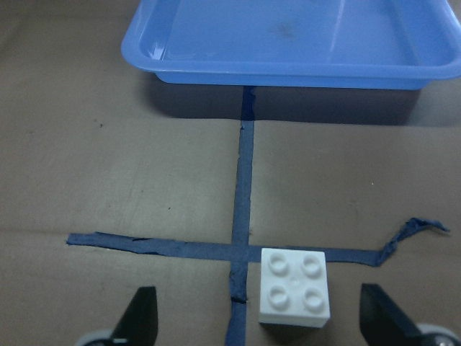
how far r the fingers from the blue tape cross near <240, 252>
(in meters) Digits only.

0.036

